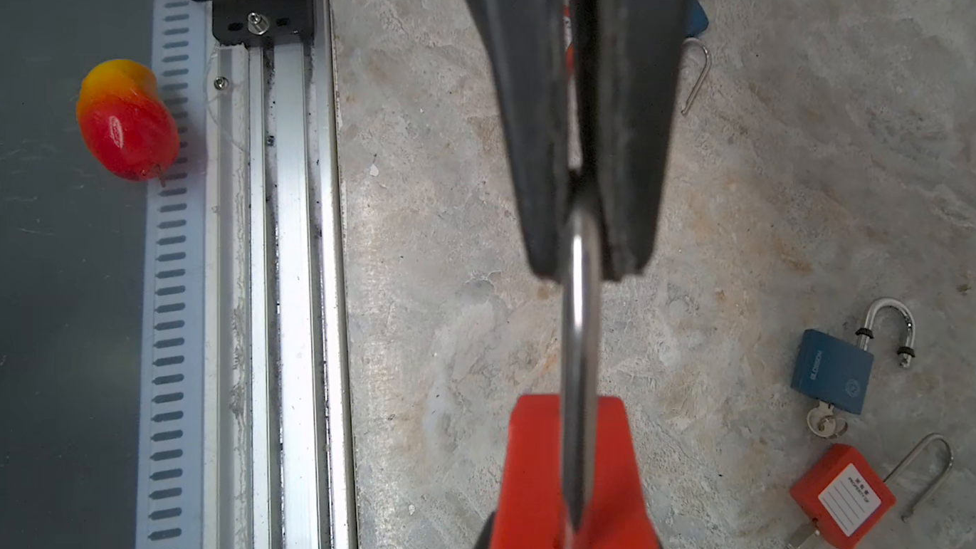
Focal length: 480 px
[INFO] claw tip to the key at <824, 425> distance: 29.2 cm
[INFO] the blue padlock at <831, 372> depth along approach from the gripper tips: 18.7 cm
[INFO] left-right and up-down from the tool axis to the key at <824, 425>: 18.2 cm right, 14.5 cm down
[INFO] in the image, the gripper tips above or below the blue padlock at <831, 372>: below
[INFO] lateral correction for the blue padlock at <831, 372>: right
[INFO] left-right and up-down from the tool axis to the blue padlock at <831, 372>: 18.3 cm right, 11.2 cm down
